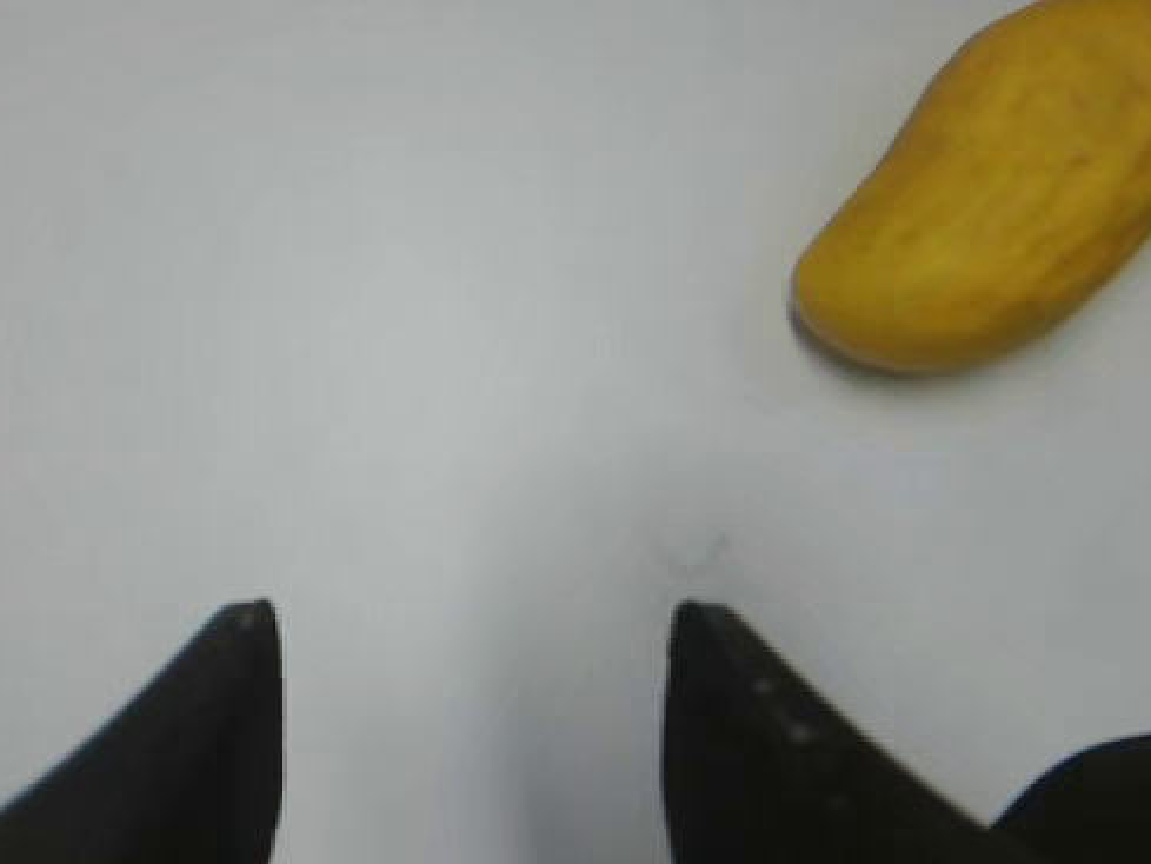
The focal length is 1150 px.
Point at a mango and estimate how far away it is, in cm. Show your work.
Position in the image: (1003, 175)
Opposite edges: (923, 96), (1116, 271)
Span in pixels = √((1116 - 923)² + (271 - 96)²) = 261 px
True span ≈ 5.7 cm
Depth = focal length × true span / span in pixels = 1150 × 5.7 / 261 = 25.1 cm
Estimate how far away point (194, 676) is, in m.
0.099
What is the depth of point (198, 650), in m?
0.103
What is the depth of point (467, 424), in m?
0.291
